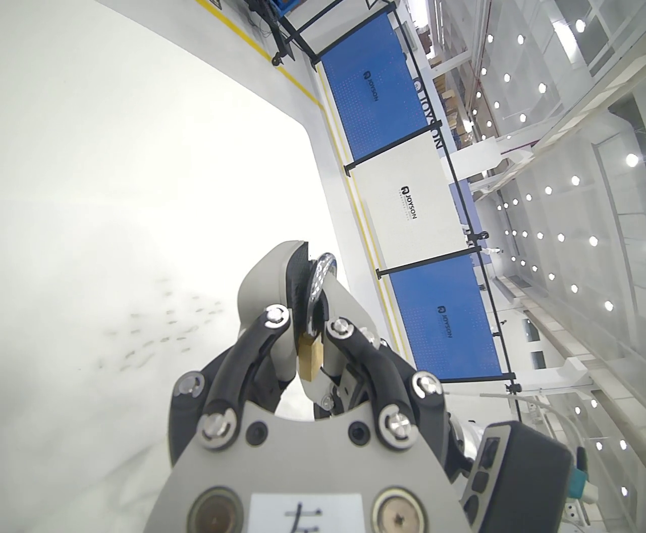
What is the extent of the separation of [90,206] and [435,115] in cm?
318.2

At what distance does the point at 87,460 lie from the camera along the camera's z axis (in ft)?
0.494

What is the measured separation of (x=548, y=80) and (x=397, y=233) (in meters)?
4.143

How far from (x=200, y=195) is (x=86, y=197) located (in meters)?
0.114

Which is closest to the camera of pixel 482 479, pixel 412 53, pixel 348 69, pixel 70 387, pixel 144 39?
pixel 482 479

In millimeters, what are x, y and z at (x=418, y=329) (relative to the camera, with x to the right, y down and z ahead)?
(1347, 823, 3082)

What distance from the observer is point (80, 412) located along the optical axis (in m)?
0.154

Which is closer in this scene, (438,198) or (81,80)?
(81,80)

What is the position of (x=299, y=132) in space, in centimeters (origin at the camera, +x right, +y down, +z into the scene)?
(-3.5, -31.0, 55.5)

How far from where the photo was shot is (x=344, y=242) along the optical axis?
8.647 feet

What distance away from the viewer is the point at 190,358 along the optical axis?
0.232 meters

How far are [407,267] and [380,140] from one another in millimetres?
1580

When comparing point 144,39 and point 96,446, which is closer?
point 96,446

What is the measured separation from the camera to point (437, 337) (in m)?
2.980

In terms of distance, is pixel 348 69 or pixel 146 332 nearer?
pixel 146 332

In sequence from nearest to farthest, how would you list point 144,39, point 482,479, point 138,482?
point 482,479
point 138,482
point 144,39

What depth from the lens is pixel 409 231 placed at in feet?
9.567

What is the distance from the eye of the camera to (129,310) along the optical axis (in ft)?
0.643

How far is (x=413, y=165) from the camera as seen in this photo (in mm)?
2726

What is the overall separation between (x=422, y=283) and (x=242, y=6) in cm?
321.0

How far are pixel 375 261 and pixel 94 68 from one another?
3201 mm

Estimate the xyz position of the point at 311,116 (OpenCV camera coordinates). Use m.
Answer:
(-0.030, -1.595, 2.534)

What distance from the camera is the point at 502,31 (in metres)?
4.163
